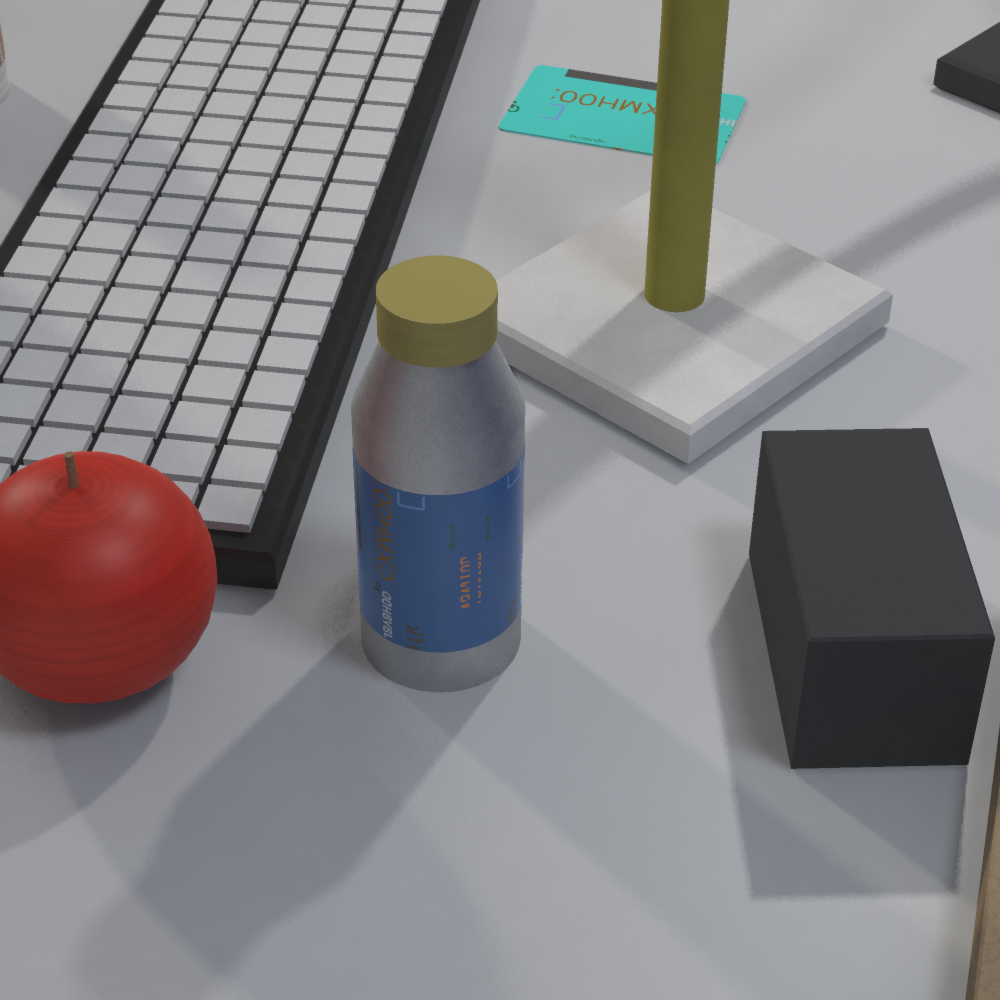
> Is the bottle located at (439, 481) further back in the scene than the keyboard located at (221, 250)? Answer yes or no.
No.
> Looking at this photo, what's the depth of the card located at (598, 110)? Roughly is fine. Use a full sentence.
The distance between the lens and the card located at (598, 110) is 828 millimetres.
> What distance separates the box located at (867, 600) from the camera? Roughly is fine. Tell me briefly.
The box located at (867, 600) sits 542 millimetres from the camera.
> I want to know how far the keyboard located at (221, 250) is from the card located at (598, 110). Roughly is fine. Use a full sentence.
The Euclidean distance from the keyboard located at (221, 250) to the card located at (598, 110) measures 183 millimetres.
> Need depth of the point at (284, 143) from the camera. Roughly is fine. Use a full sentence.
From where the picture was taken, the point at (284, 143) is about 775 millimetres away.
> Can you estimate how far the box located at (867, 600) is from the bottle located at (439, 481)? Roughly is fine. Use a full sentence.
The estimated distance from the box located at (867, 600) to the bottle located at (439, 481) is 113 millimetres.
> Looking at this photo, what's the depth of the point at (951, 709)? Roughly is fine. Use a full sentence.
Seen from the camera, the point at (951, 709) lies at a depth of 548 millimetres.
